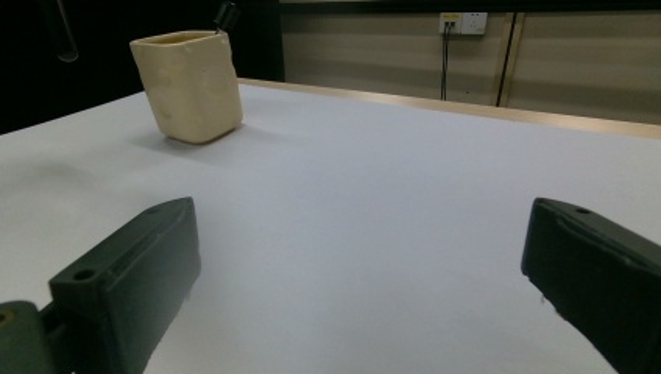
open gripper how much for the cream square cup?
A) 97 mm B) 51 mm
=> A
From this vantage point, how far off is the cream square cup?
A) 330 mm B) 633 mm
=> A
